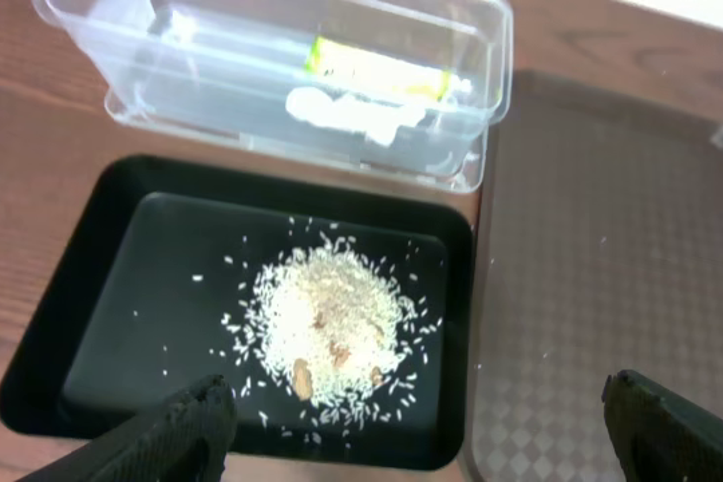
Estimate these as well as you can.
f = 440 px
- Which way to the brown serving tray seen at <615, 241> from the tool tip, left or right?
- right
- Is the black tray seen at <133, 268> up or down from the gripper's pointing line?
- down
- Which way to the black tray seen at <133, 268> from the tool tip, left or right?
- left
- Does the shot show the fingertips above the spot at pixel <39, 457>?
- yes
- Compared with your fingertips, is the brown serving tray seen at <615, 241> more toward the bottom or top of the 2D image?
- top
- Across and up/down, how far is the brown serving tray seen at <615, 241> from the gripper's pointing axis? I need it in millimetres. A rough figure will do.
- right: 184 mm, then down: 105 mm
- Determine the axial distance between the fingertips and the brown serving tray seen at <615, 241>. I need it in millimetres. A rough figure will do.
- 292 mm
